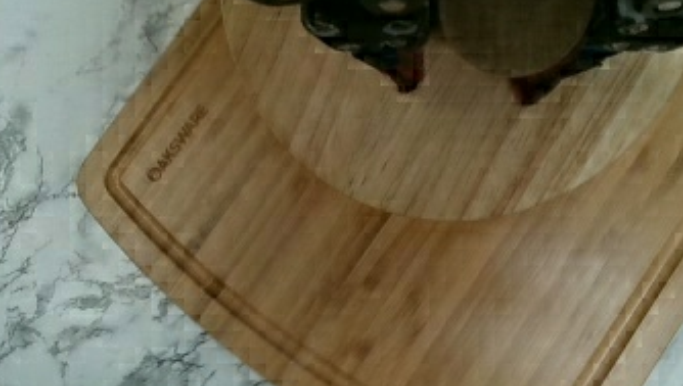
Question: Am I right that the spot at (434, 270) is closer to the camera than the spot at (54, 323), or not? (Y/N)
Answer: Y

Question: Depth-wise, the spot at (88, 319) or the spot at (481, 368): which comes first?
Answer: spot at (481, 368)

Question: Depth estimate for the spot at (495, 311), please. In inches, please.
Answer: 11.6

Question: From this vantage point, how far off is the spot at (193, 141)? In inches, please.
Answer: 13.5

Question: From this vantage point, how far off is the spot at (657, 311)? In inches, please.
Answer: 11.2

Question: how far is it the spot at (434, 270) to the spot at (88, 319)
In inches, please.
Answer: 7.6

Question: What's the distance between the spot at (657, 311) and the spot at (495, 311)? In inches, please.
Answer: 2.8

